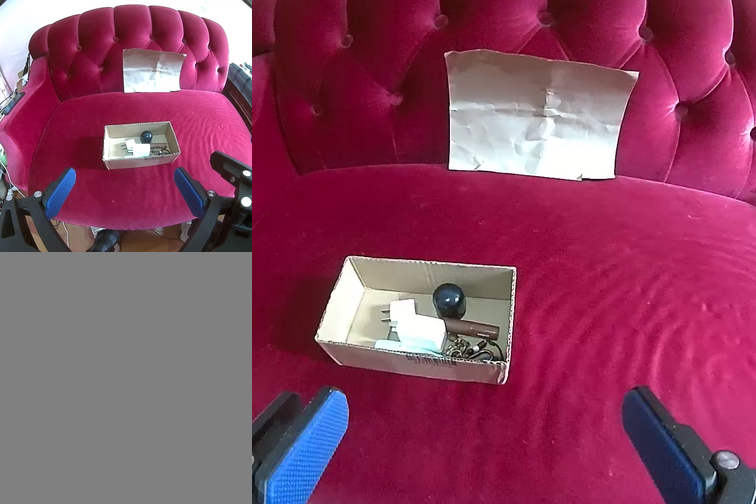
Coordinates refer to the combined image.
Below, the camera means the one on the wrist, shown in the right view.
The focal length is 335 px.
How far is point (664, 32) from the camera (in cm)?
38.4
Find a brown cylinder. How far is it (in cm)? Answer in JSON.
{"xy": [475, 331], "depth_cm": 38.7}
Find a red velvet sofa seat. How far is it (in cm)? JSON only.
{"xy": [657, 296], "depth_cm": 41.3}
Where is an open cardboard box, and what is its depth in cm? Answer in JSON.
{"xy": [347, 291], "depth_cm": 39.7}
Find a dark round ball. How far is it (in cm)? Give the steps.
Position in the image: (449, 297)
Endpoints: (449, 283), (449, 318)
Apparent size = 318 - 283 = 35 px
Physical size: about 4.2 cm
Distance = focal length * physical size / apparent size = 335 * 4.2 / 35 = 40.2 cm
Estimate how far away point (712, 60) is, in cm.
38.2
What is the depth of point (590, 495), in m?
0.29
